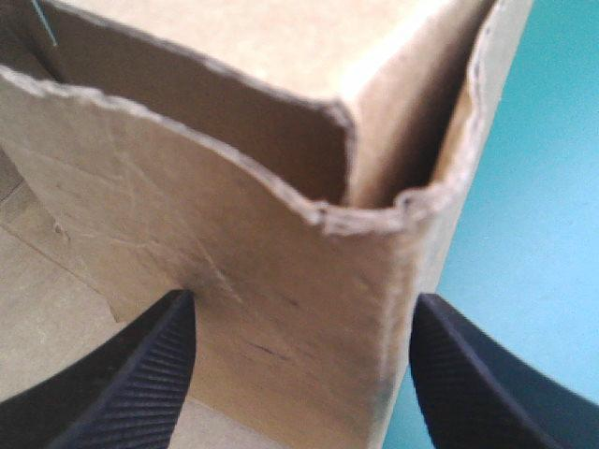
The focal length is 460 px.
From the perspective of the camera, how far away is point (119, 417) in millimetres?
75

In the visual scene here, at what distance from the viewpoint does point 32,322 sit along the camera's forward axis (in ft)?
0.860

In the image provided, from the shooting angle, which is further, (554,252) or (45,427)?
(554,252)

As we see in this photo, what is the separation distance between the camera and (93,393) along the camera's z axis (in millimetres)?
73

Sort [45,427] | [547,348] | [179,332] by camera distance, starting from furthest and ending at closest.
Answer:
1. [547,348]
2. [179,332]
3. [45,427]

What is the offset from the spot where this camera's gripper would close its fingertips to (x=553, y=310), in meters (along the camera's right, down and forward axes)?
(0.126, 0.021, 0.111)

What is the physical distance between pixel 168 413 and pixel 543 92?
11.14 inches

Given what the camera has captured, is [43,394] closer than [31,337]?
Yes

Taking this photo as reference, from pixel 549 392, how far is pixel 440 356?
2.7 centimetres

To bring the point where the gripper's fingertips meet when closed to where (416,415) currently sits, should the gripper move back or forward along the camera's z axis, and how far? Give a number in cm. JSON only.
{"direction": "forward", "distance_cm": 10.0}

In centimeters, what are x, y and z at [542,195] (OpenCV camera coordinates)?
(13.6, -0.4, 26.0)

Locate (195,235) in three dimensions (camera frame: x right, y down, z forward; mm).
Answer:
(-23, 7, 103)

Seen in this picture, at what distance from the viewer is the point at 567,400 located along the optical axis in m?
0.074

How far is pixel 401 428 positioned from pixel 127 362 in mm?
177

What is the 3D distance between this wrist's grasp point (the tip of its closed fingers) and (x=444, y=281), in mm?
147

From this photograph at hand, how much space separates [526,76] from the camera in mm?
295

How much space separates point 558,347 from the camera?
0.225 meters

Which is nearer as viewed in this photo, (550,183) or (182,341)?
(182,341)

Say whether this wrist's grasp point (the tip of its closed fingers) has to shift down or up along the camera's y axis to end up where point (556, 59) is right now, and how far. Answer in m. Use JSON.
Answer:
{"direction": "up", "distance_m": 0.123}

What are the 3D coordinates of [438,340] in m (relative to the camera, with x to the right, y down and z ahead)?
(0.030, 0.030, 0.101)

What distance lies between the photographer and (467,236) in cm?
25.6

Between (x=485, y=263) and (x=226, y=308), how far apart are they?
173 mm

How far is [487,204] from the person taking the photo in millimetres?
263

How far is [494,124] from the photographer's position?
28.5 cm

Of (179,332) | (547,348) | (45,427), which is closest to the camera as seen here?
(45,427)

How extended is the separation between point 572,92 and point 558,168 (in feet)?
0.181
